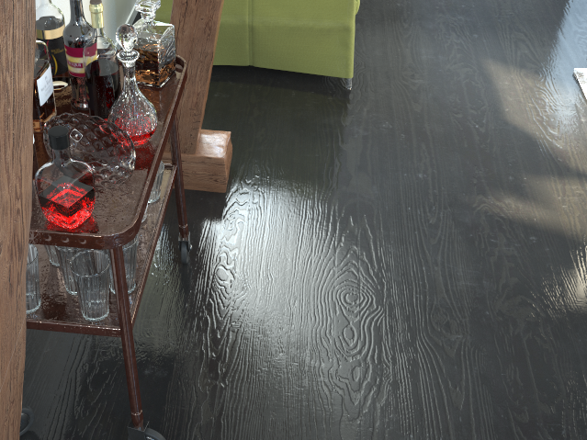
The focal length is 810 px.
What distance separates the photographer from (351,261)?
2644mm

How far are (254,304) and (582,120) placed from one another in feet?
5.63

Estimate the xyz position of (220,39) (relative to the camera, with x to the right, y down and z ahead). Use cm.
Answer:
(-31, -76, 341)

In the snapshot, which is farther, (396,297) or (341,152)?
(341,152)

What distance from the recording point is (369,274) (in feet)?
8.55

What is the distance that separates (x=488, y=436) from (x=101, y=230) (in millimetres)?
1166

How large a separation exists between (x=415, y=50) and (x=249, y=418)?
2224 millimetres

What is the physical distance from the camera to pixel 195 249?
264cm

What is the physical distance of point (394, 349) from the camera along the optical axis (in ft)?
7.77

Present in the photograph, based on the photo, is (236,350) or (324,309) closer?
(236,350)

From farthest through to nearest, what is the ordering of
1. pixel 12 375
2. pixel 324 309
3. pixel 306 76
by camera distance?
pixel 306 76 → pixel 324 309 → pixel 12 375

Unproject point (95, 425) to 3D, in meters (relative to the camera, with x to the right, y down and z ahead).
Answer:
(-0.51, 0.53, 2.09)

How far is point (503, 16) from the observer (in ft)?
13.6

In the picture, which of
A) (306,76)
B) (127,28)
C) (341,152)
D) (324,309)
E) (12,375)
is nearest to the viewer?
(12,375)

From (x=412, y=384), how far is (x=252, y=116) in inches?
56.0

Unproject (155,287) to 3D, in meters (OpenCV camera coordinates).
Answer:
(-0.42, 0.21, 2.49)

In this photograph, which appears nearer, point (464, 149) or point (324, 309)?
point (324, 309)

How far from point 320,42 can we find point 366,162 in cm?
63

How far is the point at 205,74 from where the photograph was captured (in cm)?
260

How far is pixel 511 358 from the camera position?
2372 mm

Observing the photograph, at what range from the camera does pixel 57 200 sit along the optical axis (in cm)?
155

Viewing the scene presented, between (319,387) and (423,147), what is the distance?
1.27m

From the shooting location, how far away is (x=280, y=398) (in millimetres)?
2203
